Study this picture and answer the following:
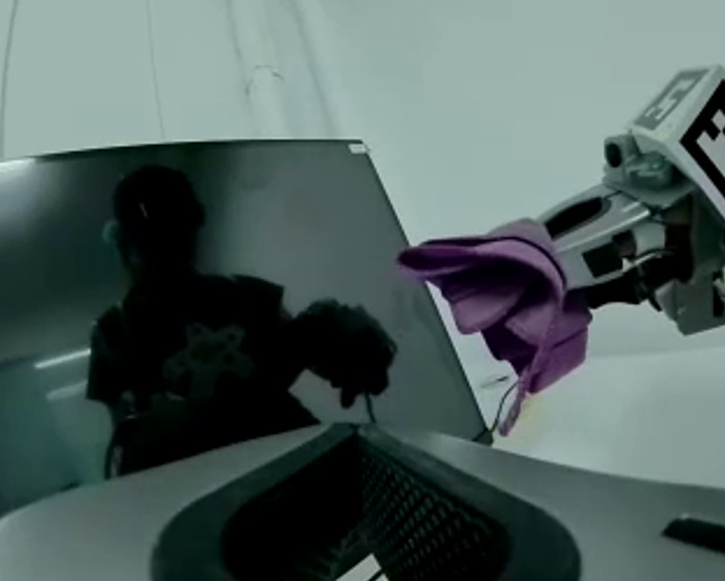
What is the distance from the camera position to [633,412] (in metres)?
0.474

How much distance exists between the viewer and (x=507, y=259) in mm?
182

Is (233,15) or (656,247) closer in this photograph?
(656,247)

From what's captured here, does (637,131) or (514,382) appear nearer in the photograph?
(637,131)

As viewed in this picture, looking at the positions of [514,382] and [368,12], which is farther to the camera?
[368,12]

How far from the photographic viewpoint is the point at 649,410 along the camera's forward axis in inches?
18.13

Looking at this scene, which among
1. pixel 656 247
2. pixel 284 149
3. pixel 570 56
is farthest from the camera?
pixel 570 56

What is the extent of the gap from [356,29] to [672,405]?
125.5cm

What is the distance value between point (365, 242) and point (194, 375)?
0.200 meters

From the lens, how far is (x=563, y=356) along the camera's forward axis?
0.233 meters

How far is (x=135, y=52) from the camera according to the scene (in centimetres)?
57.5

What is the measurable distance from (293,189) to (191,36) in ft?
2.296

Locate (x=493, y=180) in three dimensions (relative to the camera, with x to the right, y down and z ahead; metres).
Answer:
(0.324, -0.268, 0.804)

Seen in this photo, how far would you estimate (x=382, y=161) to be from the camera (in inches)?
39.03

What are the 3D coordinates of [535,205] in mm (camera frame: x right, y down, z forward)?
(405, -192, 754)

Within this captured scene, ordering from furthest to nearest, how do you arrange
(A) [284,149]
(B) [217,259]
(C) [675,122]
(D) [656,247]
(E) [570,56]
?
1. (E) [570,56]
2. (A) [284,149]
3. (B) [217,259]
4. (D) [656,247]
5. (C) [675,122]

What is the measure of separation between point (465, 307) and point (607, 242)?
10.2 cm

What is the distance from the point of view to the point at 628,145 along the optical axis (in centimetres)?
20.5

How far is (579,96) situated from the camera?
0.632m

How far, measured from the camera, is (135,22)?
573mm

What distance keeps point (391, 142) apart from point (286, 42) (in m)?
0.419

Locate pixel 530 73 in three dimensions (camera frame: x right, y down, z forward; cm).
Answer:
(39.8, -50.2, 68.3)

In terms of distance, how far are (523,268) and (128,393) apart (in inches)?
9.79
